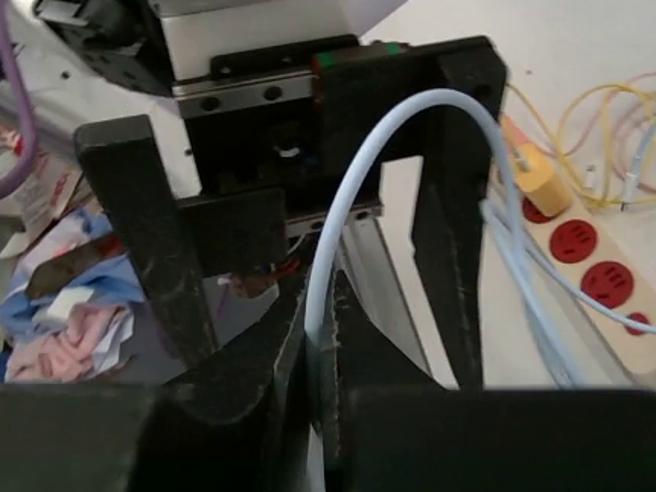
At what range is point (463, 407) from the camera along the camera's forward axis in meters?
0.03

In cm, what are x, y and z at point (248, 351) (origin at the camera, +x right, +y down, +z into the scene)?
(-1.2, 1.6, 9.1)

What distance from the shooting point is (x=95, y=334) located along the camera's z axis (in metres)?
0.80

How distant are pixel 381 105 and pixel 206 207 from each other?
0.241ft

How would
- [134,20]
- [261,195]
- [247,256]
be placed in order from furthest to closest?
[134,20], [247,256], [261,195]

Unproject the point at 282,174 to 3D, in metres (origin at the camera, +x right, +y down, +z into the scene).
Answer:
(-0.017, -0.027, 0.226)

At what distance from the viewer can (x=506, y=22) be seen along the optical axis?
2.102 feet

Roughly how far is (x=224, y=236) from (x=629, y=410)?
208mm

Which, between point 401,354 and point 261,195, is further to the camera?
point 261,195

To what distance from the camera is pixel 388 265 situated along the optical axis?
0.59 meters

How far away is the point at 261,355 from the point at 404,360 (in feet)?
0.07

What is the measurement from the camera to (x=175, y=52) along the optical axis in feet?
0.61

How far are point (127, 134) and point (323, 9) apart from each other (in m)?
0.07

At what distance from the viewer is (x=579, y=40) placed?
0.57 meters

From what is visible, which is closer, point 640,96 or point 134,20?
point 134,20

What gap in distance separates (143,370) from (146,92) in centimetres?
52.7

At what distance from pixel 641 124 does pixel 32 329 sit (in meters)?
0.80

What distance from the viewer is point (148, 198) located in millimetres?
184

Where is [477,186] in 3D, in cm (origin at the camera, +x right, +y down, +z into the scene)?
(5.2, -2.1, 20.7)

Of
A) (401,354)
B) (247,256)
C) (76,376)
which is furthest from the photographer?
(76,376)

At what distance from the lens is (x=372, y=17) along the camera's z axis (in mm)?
826

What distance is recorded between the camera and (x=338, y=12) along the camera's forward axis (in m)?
0.19
